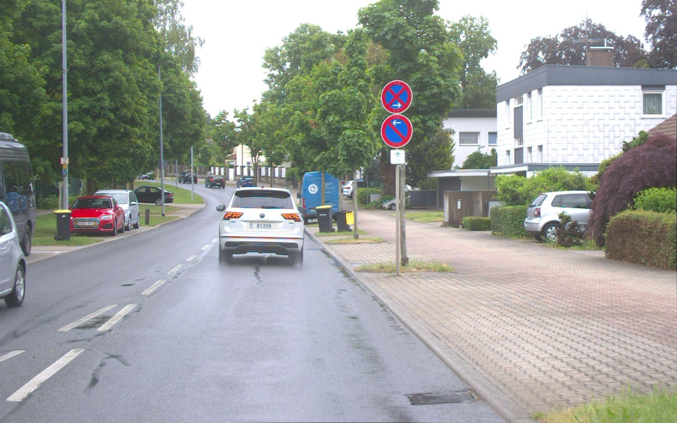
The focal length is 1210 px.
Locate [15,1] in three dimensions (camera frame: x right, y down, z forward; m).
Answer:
(-6.28, -3.99, 23.65)

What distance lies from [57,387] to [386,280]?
1069cm

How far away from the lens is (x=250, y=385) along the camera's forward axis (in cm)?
935

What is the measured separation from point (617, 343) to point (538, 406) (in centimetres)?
320

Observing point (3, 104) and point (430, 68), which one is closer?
point (430, 68)

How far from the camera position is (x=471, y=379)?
9.63m

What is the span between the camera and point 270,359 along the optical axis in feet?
35.7

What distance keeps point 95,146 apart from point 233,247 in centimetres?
1947

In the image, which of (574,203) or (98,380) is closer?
(98,380)

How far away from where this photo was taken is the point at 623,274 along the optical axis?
1972 centimetres

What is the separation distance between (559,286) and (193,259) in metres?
9.40

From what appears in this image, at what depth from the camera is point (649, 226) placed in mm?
23740

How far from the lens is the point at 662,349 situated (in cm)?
1063

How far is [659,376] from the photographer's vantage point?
9.13 m

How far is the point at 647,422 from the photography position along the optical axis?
7156 millimetres

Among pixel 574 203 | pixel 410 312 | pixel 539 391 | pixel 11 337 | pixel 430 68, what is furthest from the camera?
pixel 574 203

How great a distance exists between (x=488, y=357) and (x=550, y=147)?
1936 inches

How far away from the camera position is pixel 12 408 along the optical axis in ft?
27.9

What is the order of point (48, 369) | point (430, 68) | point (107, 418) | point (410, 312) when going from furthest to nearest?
point (430, 68) → point (410, 312) → point (48, 369) → point (107, 418)

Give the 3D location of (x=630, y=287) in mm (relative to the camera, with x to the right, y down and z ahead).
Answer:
(4219, 1140, 17323)

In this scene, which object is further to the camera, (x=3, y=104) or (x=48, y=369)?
(x=3, y=104)

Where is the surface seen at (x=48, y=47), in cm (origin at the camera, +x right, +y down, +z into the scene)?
(-986, -545, 4138)

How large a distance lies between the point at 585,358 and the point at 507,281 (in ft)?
28.7
